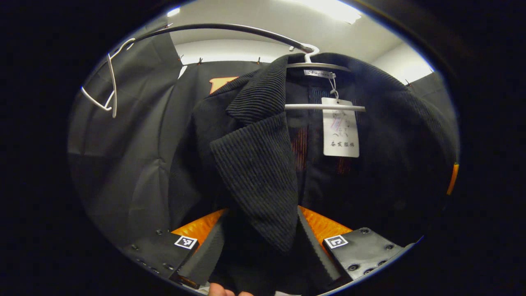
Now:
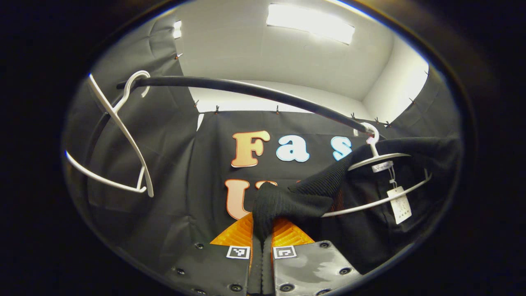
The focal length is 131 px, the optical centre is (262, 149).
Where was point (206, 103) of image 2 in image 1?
[190, 57]
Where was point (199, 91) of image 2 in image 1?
[184, 47]
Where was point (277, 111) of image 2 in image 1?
[258, 62]
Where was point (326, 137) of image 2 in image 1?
hidden
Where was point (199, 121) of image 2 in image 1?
[181, 71]
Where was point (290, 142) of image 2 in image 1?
hidden
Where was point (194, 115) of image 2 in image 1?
[177, 67]
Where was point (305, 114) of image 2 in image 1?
hidden
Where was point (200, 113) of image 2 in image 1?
[184, 65]
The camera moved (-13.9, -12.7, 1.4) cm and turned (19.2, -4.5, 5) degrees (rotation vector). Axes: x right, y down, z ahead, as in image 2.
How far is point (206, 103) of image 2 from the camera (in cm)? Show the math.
Same point in image 1: (190, 57)
Lens distortion: too large to triangulate
Depth ≈ 122.6 cm
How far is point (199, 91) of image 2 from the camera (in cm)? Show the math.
Same point in image 1: (184, 47)
Lens distortion: too large to triangulate
Depth ≈ 138.9 cm
